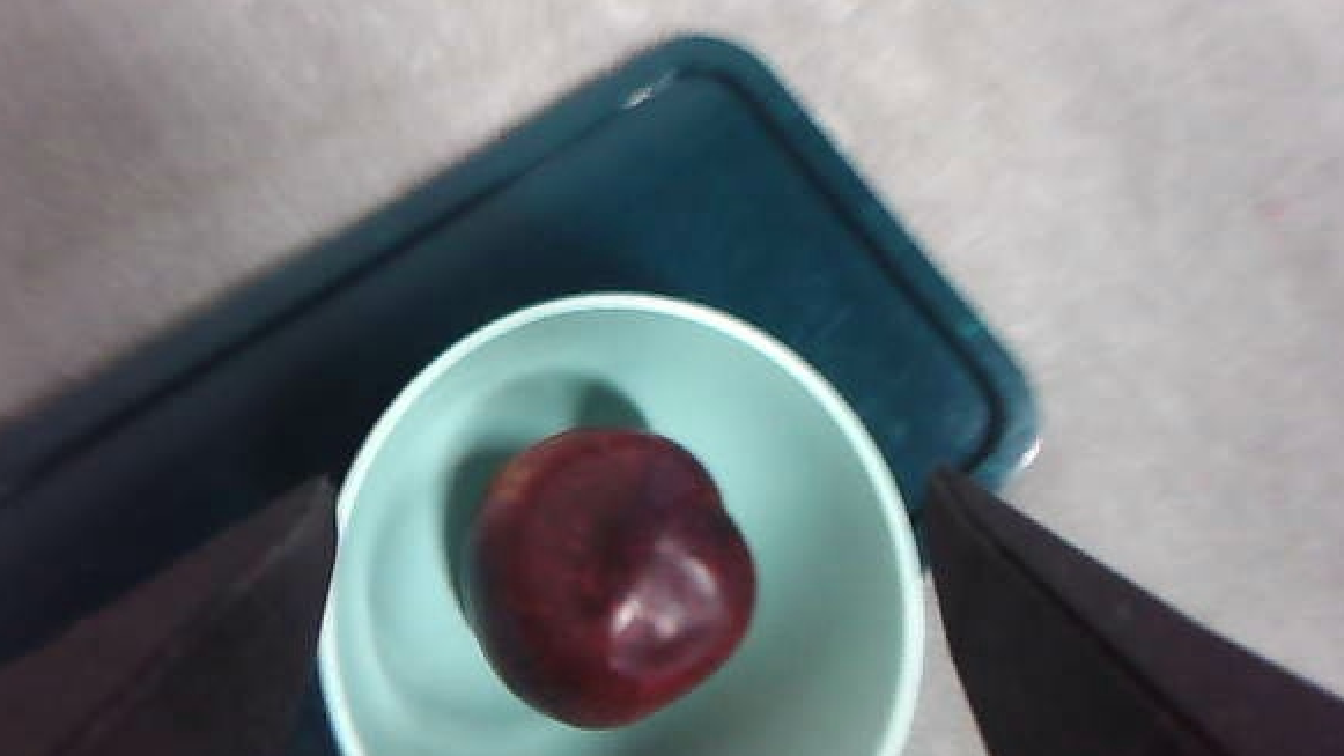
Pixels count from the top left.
Would you say the plum at (x=611, y=574) is wider than 20 millimeters?
A) Yes
B) No

A) Yes

Q: distance between the plum at (x=611, y=574) and the dark tray at (x=757, y=206)?
A) 77 millimeters
B) 401 millimeters
C) 134 millimeters
D) 231 millimeters

C) 134 millimeters

For the dark tray at (x=757, y=206) and the teal bowl at (x=850, y=623), whose distance to the camera is larger?
A) the teal bowl
B) the dark tray

B) the dark tray

What's the camera's distance to the plum at (x=611, y=574)?
A) 454 millimeters
B) 98 millimeters
C) 211 millimeters
D) 976 millimeters

C) 211 millimeters

